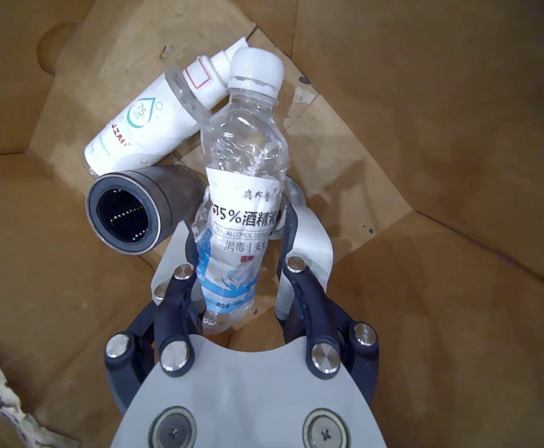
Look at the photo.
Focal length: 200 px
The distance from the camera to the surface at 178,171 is 15.9 cm.
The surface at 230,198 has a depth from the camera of 10.6 cm.
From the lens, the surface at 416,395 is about 7.3 cm away.
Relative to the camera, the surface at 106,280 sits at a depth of 17.3 cm.
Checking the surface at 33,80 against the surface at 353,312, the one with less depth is the surface at 353,312.
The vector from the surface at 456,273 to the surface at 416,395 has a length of 6.0 cm.
